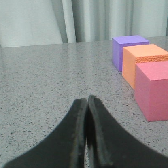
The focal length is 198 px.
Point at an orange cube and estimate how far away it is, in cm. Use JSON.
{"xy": [143, 60], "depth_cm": 31.4}
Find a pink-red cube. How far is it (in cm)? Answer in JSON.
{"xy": [166, 90], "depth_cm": 24.1}
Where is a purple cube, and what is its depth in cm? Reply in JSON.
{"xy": [117, 53], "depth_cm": 40.9}
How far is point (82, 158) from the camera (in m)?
0.07
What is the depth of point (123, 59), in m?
0.38
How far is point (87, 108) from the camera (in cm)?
10.5
